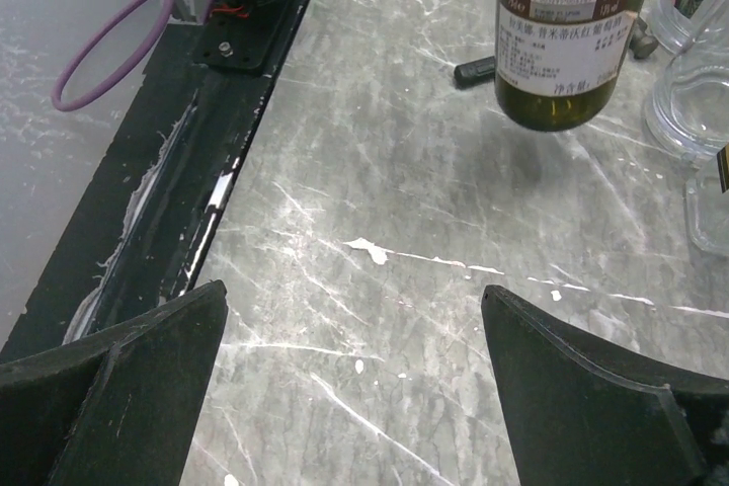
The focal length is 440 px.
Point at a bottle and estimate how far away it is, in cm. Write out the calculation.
Position in the image: (561, 43)
Edges: (496, 65), (621, 65)
Span in the image = 621 - 496 = 125 px
Physical span: about 6.8 cm
Distance from the camera = focal length * physical span / span in the image = 440 * 6.8 / 125 = 23.9 cm
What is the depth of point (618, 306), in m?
0.294
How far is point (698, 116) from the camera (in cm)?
33.7
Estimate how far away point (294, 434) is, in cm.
28.0
